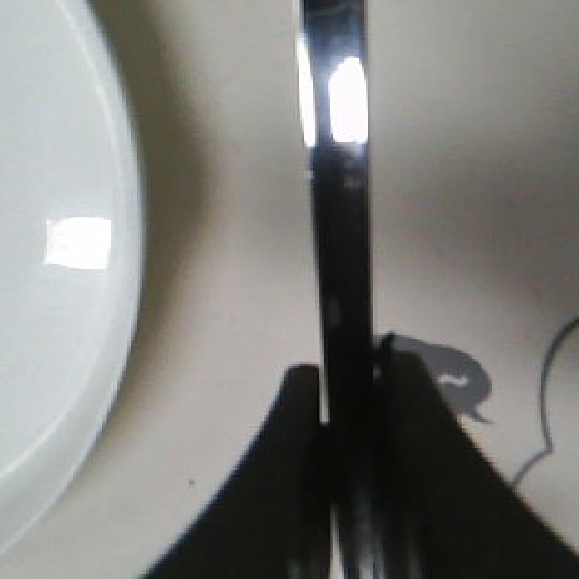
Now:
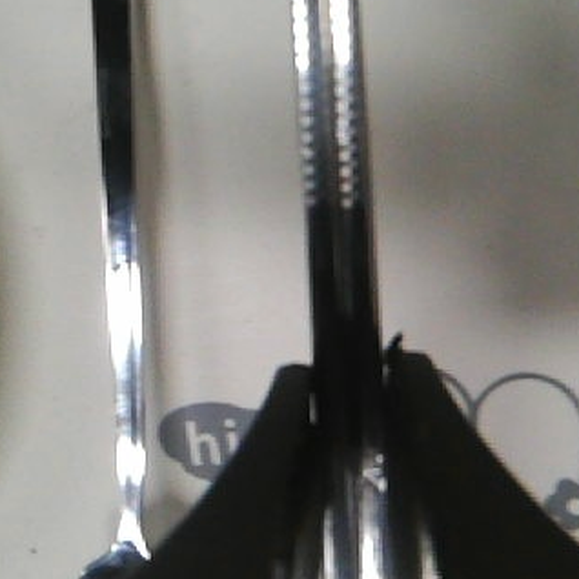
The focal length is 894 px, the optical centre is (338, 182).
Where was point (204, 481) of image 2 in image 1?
hidden
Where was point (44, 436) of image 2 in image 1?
[218, 360]
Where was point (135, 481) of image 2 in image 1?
hidden
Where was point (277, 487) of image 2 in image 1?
on the gripper
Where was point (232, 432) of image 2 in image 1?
hidden
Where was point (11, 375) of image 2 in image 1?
[192, 296]
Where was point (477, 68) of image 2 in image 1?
out of view
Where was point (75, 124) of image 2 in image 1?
[285, 41]
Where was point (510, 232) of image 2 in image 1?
out of view
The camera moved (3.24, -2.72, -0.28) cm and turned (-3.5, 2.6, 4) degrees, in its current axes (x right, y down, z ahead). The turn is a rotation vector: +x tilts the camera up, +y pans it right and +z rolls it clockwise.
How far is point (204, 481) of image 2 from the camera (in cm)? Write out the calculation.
In image 1: hidden, so can't triangulate
Depth by eye ≈ 19.5 cm
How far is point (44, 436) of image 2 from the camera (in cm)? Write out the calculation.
In image 1: (218, 360)
Lens distortion: small
Corrected for the turn = (218, 360) rotated by (3.5, -2.6, -4) degrees = (189, 314)
Parallax in x = 189 - 44 = 145 px
Pixels from centre = 189 - 338 = -149 px
Depth = (focal length × move right - pixels from centre × move ahead) / parallax = (894 × 3.24 - (-149) × (-0.28)) / 145 = (2896.56 - 41.72) / 145 = 2854.84 / 145 = 19.7 cm
